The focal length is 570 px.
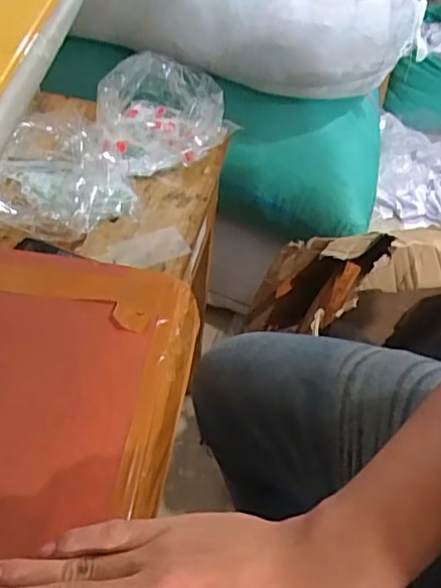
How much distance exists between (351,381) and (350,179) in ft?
2.344

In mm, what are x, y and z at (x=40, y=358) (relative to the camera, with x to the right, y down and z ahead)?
(-137, 49, 431)

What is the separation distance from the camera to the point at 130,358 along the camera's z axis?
43.4 centimetres

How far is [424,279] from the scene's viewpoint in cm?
101.9

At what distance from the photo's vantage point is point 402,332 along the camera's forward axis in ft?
4.063

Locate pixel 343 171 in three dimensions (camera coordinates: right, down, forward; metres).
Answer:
(0.254, -0.253, 1.184)

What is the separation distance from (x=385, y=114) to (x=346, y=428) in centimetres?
158.5

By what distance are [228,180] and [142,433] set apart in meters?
0.829

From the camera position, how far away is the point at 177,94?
856 mm

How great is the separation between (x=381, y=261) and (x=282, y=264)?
0.188 m

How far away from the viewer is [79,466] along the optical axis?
1.252 ft

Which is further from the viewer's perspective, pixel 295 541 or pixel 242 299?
pixel 242 299

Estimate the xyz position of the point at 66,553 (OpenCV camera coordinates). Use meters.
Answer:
(-0.085, 0.143, 0.313)

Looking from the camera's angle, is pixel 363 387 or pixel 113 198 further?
pixel 113 198

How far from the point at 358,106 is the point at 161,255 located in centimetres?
68.8

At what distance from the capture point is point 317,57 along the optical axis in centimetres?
98.5

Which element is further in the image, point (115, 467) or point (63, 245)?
point (63, 245)

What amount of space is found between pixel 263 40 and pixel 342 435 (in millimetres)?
718

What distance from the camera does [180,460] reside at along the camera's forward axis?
1258 millimetres

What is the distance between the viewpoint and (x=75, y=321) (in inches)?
17.84

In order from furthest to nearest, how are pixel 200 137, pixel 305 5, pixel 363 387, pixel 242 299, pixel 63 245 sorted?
pixel 242 299, pixel 305 5, pixel 200 137, pixel 63 245, pixel 363 387

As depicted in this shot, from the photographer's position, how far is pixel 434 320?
1.178m

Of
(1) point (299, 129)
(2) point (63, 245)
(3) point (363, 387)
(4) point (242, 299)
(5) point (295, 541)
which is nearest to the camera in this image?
(5) point (295, 541)
